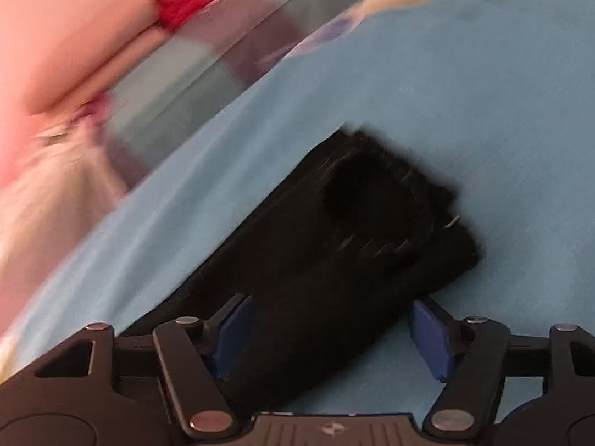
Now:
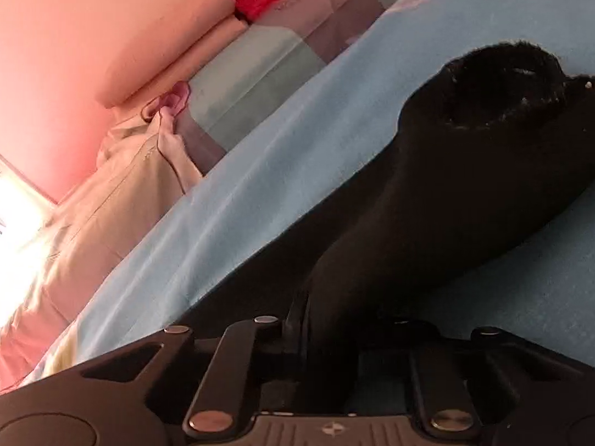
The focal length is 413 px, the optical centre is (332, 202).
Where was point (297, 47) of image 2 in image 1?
[214, 64]
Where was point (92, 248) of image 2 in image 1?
[21, 256]
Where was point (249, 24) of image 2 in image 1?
[170, 34]
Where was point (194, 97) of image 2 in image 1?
[117, 108]
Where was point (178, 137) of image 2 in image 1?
[101, 147]
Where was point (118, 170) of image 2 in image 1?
[43, 178]
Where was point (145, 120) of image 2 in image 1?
[70, 128]
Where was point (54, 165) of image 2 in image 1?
out of view
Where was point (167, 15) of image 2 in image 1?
[94, 23]
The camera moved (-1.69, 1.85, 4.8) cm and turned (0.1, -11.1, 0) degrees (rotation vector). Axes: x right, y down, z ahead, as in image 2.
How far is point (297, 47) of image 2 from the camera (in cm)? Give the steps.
In image 1: (214, 64)
Lens distortion: too large to triangulate
Estimated depth ≈ 71.7 cm
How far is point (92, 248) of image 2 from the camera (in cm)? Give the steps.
In image 1: (21, 256)
Lens distortion: too large to triangulate
Estimated depth ≈ 74.2 cm
